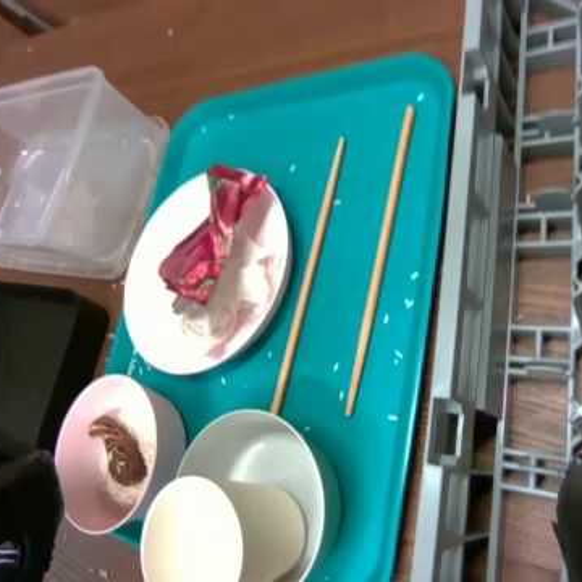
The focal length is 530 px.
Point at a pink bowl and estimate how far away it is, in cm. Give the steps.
Location: (120, 453)
Opposite edges: (67, 510), (160, 394)
Size in pixels = √((160 - 67)² + (510 - 394)²) = 149 px
Actual size ≈ 12.1 cm
Depth = focal length · actual size / size in pixels = 530 · 12.1 / 149 = 43.0 cm
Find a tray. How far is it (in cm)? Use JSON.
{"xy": [374, 472], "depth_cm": 34.1}
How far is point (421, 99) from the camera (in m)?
0.412
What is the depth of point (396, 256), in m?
0.382
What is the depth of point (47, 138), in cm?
69.0
